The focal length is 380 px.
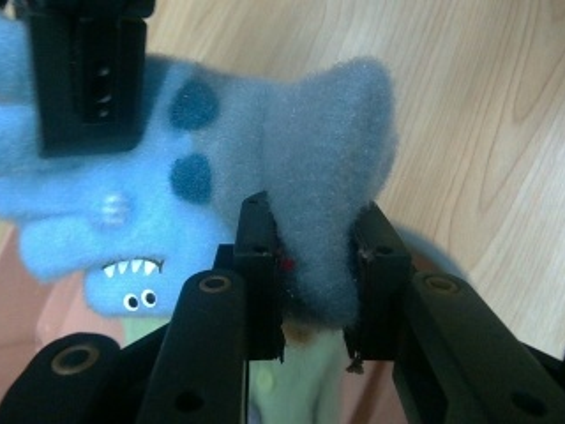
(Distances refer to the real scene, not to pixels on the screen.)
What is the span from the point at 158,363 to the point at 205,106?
2.58 inches

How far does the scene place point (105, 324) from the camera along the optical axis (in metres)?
0.259

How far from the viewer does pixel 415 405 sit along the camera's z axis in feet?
0.217

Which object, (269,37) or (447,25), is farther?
(269,37)

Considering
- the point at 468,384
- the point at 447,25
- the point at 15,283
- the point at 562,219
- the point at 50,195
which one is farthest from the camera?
the point at 15,283

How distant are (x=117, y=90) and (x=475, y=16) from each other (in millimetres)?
213

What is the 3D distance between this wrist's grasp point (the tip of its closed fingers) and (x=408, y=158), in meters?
0.127

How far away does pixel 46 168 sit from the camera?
110mm

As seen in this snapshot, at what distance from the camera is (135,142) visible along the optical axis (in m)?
0.098

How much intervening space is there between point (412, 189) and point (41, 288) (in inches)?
10.37

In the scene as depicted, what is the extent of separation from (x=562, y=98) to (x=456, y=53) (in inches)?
2.28

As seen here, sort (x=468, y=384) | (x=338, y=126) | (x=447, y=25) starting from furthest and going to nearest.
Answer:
1. (x=447, y=25)
2. (x=338, y=126)
3. (x=468, y=384)

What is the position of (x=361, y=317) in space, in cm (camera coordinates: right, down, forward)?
(1.6, 2.2, 7.9)

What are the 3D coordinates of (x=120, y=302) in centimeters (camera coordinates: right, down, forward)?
(-4.3, 2.4, 10.0)

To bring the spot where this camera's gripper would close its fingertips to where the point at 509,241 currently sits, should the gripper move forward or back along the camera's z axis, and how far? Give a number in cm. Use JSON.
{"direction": "forward", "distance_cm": 7.9}

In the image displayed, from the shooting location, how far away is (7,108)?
0.095 metres

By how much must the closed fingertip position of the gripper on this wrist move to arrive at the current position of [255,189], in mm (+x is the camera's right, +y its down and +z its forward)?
(-13, -13, -18)

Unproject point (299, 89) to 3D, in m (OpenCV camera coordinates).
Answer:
(0.004, -0.029, 0.090)

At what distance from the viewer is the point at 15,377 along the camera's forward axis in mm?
249

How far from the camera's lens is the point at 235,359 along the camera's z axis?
5.4cm

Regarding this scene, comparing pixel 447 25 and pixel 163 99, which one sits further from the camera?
pixel 447 25

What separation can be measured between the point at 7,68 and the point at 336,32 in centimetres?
20.3

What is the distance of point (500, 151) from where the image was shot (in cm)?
20.2

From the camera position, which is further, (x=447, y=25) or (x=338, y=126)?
(x=447, y=25)

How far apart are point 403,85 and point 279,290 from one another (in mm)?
182

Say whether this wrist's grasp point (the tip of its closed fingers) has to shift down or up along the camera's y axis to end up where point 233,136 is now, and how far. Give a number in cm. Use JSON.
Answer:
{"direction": "up", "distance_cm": 2.6}

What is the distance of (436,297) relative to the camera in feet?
0.226
